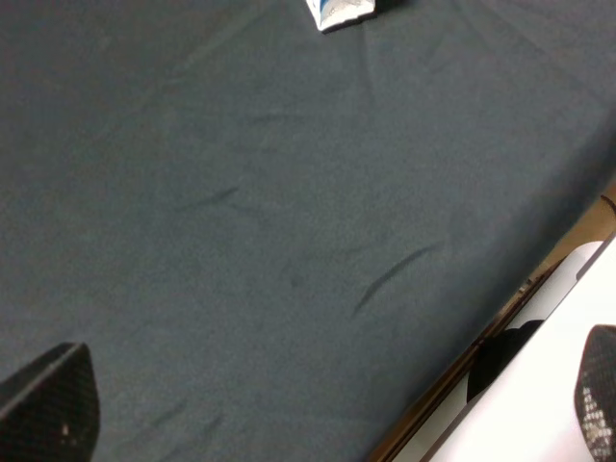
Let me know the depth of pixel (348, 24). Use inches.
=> Around 15.9 inches.
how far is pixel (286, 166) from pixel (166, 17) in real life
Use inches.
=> Around 5.3 inches.
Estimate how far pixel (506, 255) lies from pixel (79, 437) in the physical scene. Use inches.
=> Around 11.5 inches.
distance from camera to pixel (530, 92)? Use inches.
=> Around 15.4 inches.
